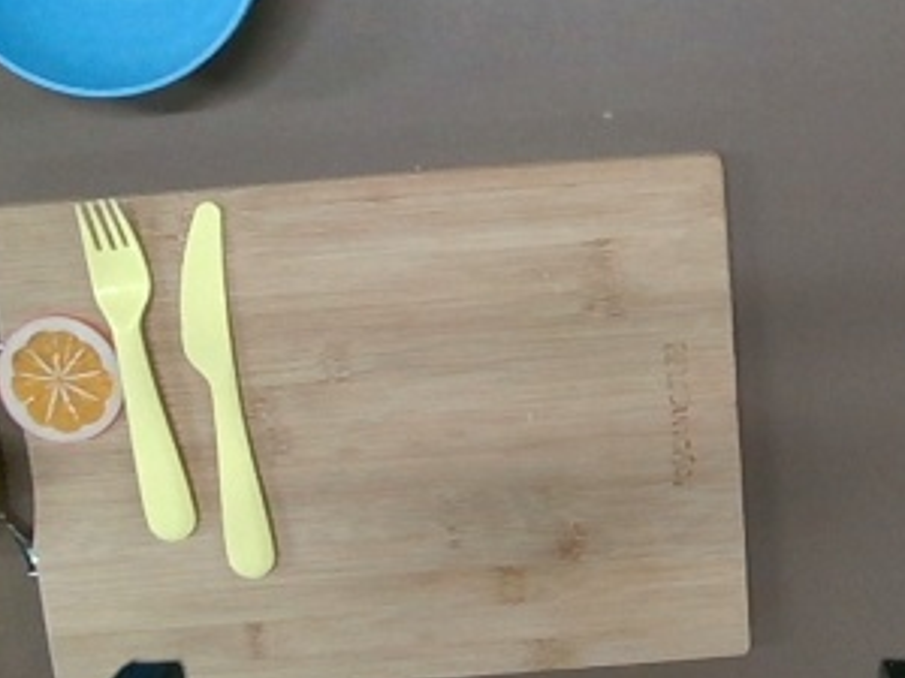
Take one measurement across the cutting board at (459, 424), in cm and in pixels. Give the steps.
Actual span ≈ 32.6 cm
Edges: (26, 454), (736, 405)
Apparent span = √((736 - 26)² + (454 - 405)²) = 712 px
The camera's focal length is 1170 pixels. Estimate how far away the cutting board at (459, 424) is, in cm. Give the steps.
Depth = focal length × actual span / apparent span = 1170 × 32.6 / 712 = 53.6 cm
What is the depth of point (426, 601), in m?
0.545
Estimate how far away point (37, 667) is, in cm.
56.1
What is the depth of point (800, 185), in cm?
53.1
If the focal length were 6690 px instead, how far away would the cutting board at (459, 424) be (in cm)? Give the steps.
Depth = focal length × actual span / apparent span = 6690 × 32.6 / 712 = 306.3 cm
